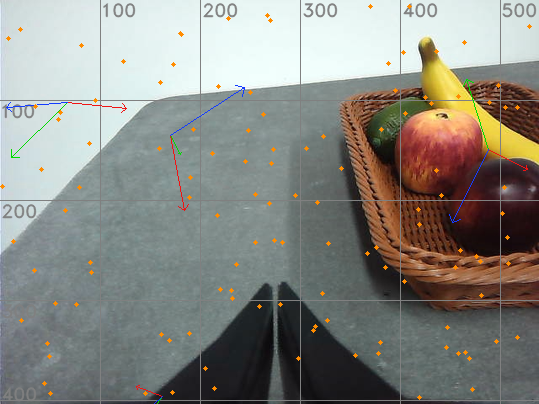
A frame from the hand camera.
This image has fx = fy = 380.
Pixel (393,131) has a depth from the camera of 0.37 meters.
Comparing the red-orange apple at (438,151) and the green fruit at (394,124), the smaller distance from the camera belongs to the red-orange apple.
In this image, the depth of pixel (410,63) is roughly 0.68 meters.
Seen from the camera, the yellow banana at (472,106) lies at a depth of 0.37 meters.
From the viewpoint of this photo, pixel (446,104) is 0.38 meters away.
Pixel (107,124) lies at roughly 0.76 meters from the camera.
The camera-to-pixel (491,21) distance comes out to 0.64 meters.
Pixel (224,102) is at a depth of 0.68 meters.
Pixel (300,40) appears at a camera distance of 0.67 meters.
